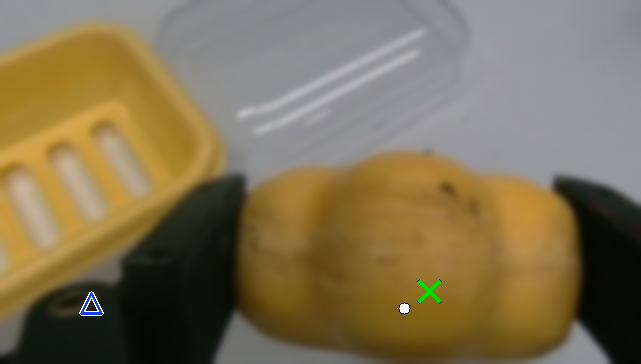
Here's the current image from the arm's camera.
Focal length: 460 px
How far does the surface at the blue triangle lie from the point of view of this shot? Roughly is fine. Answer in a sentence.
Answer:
It's about 0.07 m away.
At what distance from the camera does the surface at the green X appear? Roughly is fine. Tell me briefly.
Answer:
0.07 m, roughly.
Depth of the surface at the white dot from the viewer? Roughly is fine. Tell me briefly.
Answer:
Around 0.07 m.
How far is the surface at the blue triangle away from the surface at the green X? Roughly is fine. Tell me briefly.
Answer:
Looks like 0.05 m.
